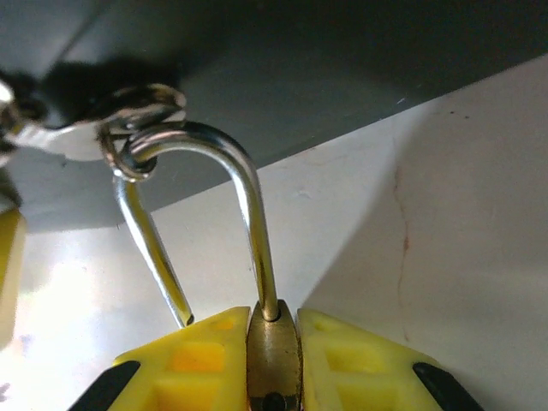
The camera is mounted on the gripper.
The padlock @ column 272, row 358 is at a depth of 3.1 inches.
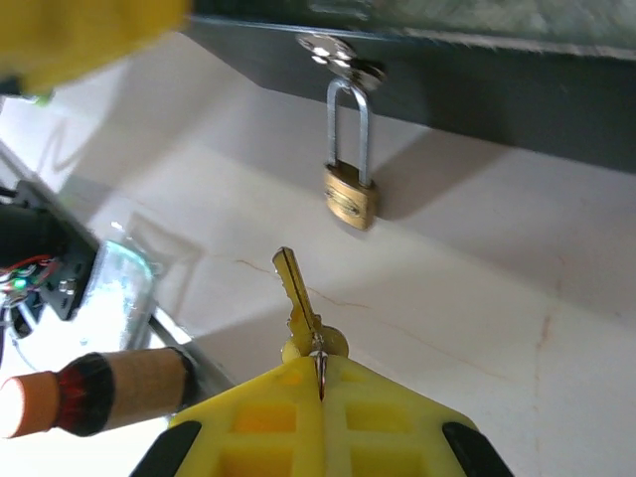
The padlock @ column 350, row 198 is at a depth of 7.4 inches.
